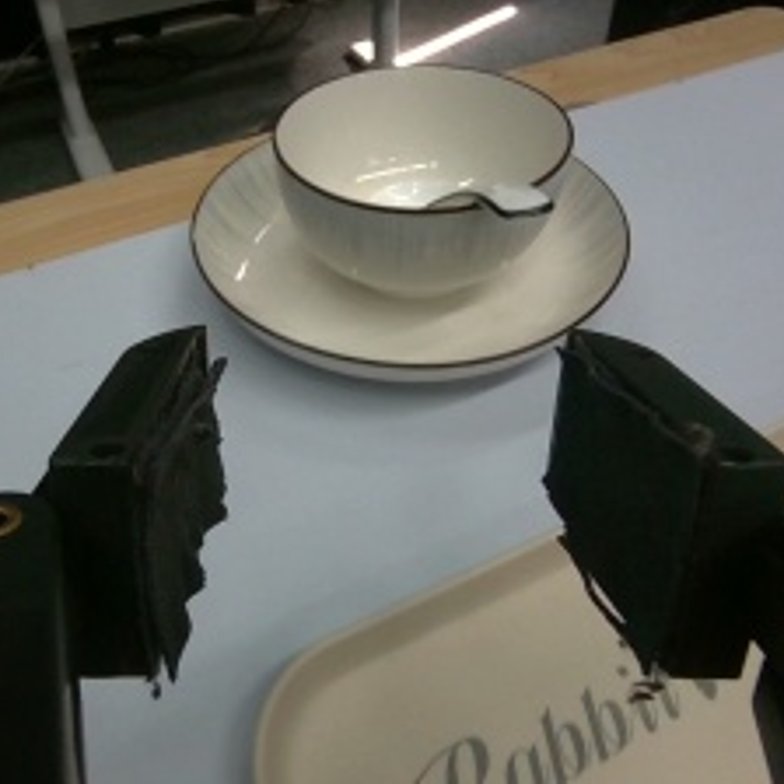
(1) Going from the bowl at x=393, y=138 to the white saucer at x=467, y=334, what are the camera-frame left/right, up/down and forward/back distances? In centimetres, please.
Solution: Right by 2.6 cm, down by 8.8 cm and back by 3.3 cm
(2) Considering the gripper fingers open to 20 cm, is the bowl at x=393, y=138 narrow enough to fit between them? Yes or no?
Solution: Yes
